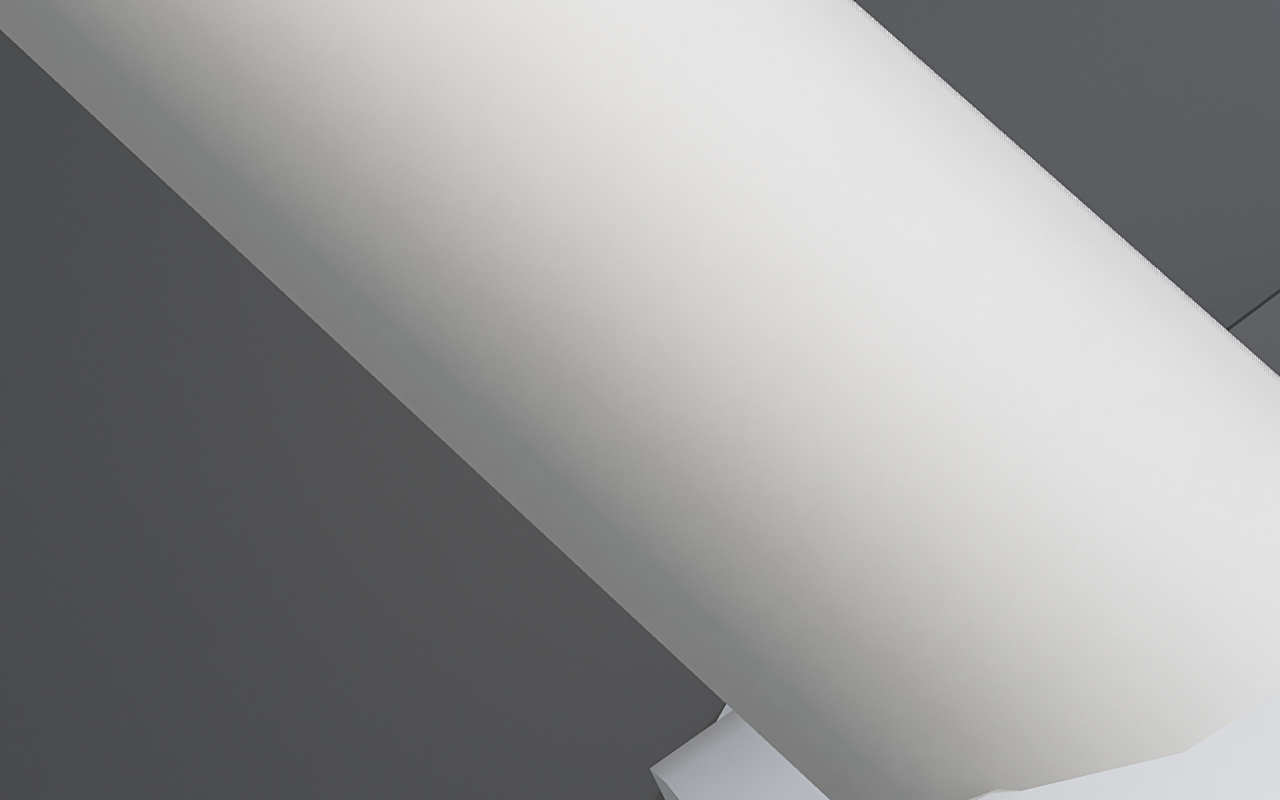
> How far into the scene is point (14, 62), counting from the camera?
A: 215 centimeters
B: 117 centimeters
B: 117 centimeters
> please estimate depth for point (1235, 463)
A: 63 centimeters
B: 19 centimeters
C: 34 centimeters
A: 63 centimeters
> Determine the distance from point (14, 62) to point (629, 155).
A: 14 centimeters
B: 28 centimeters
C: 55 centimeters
C: 55 centimeters
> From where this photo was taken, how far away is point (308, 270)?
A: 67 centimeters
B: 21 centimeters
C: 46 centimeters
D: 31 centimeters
A: 67 centimeters
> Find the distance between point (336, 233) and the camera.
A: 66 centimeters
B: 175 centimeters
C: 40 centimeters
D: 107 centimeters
A: 66 centimeters
